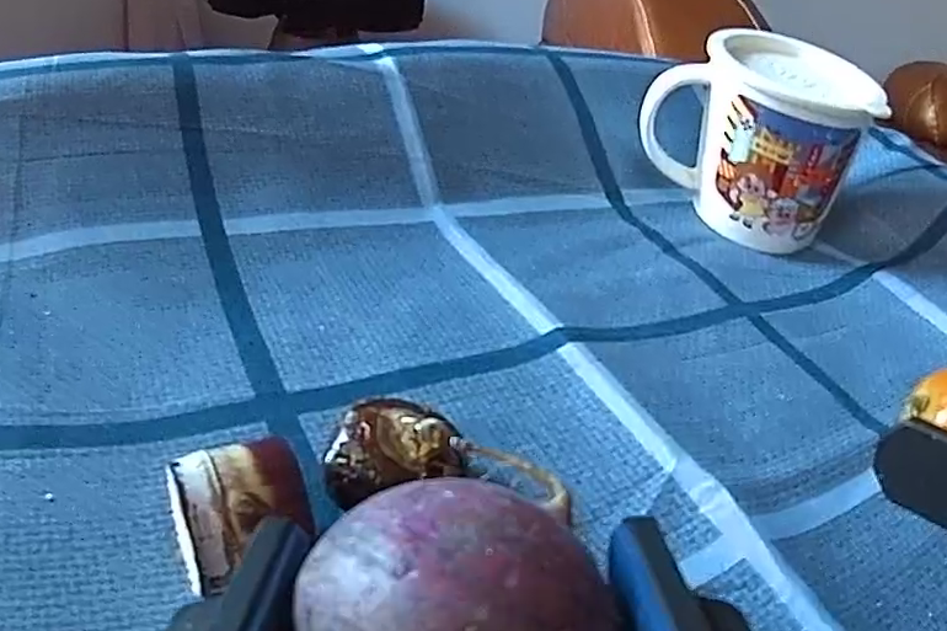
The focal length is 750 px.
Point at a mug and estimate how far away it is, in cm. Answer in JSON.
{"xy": [768, 149], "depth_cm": 33.5}
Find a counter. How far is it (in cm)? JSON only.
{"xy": [48, 290], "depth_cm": 25.1}
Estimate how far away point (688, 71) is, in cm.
36.0
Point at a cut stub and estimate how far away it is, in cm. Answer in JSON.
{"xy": [239, 506], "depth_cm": 15.6}
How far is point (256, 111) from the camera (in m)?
0.330
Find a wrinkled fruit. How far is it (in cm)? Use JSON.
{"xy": [399, 453], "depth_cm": 19.2}
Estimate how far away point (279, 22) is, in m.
1.883
